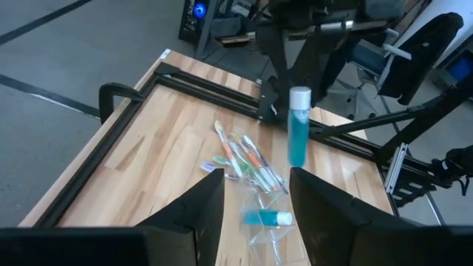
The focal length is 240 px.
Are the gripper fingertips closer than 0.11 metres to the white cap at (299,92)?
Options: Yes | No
No
